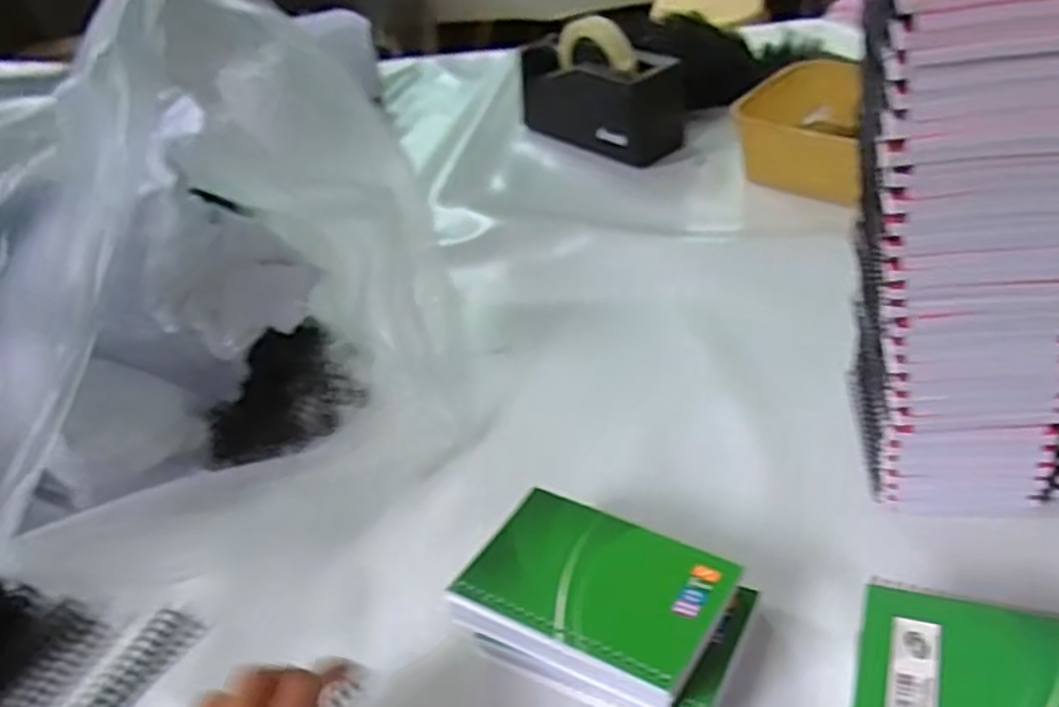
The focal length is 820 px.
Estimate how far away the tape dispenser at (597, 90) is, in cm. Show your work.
Endpoints: (522, 90), (684, 90)
True span ≈ 17.7 cm
Span in the image = 684 − 522 = 162 px
Distance = focal length × true span / span in the image = 820 × 17.7 / 162 = 89.6 cm
